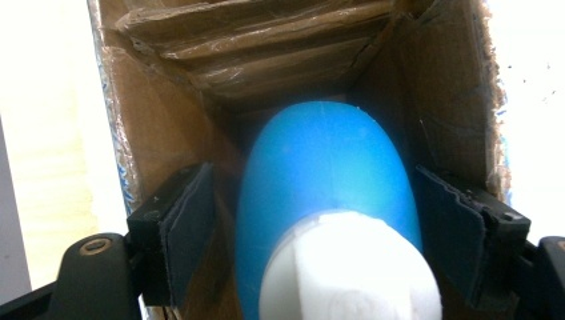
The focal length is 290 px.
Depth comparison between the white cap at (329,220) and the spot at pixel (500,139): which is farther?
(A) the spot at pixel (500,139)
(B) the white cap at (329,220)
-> A
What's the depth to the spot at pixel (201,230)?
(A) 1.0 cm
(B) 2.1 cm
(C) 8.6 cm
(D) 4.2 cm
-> C
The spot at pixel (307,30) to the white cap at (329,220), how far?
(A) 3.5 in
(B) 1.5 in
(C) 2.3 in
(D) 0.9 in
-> A
